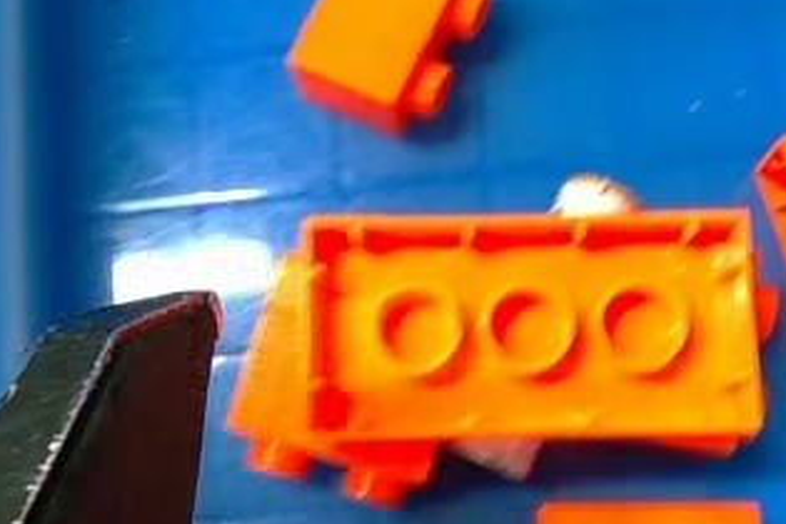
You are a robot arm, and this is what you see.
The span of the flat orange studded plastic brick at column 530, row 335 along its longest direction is 5.9 cm.
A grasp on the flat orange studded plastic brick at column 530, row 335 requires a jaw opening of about 2.9 cm.
